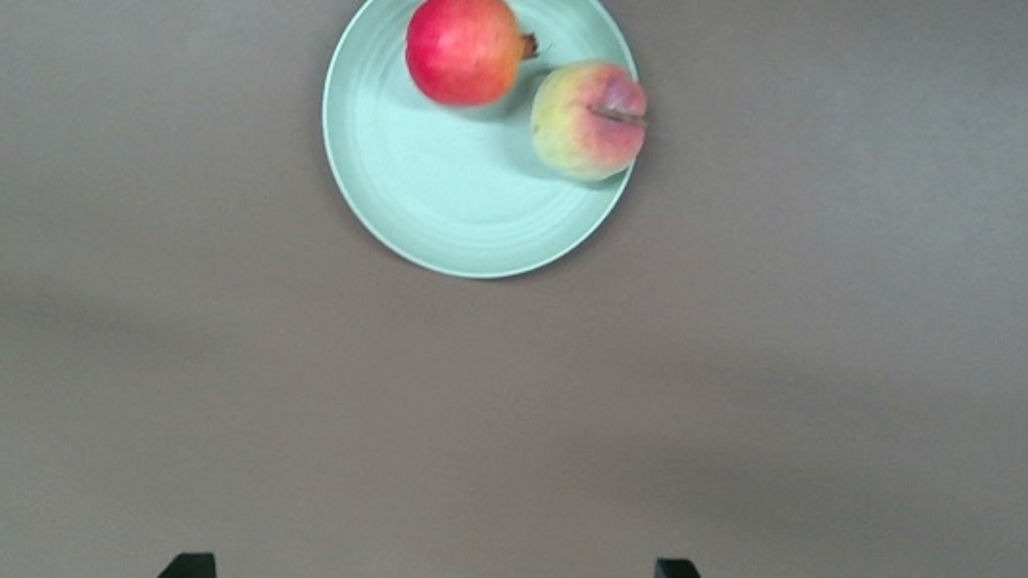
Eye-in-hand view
Looking at the fruit at x=467, y=47, how wide is it (millimeters)?
About 73 mm.

Which one is more in the foreground, the fruit at x=467, y=47 or the plate?
The fruit.

